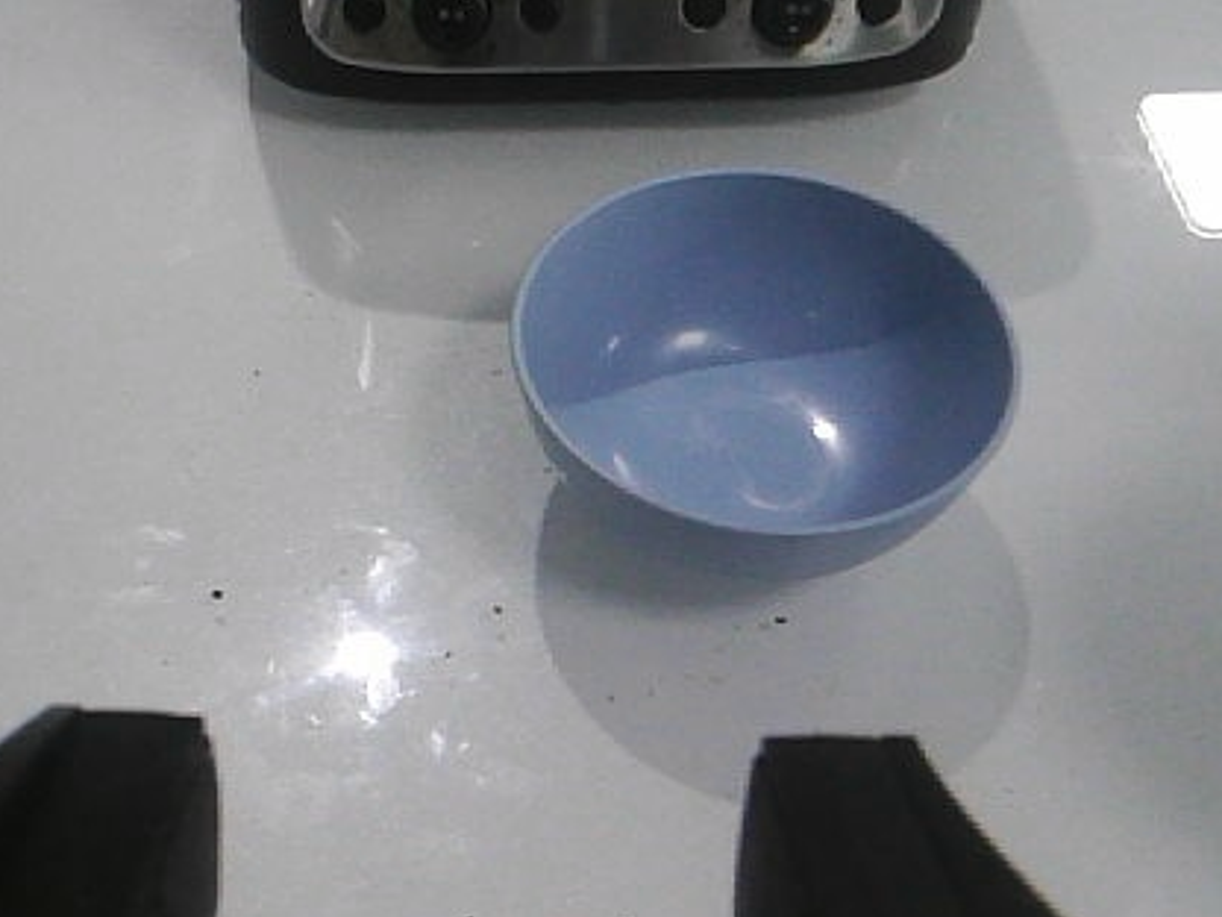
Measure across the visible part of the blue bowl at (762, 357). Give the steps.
True size ≈ 13.4 cm
Opposite edges: (521, 296), (1007, 423)
Size in pixels = √((1007 − 521)² + (423 − 296)²) = 502 px
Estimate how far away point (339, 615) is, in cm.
39.8
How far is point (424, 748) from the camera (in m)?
0.37
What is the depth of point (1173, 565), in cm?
41.0
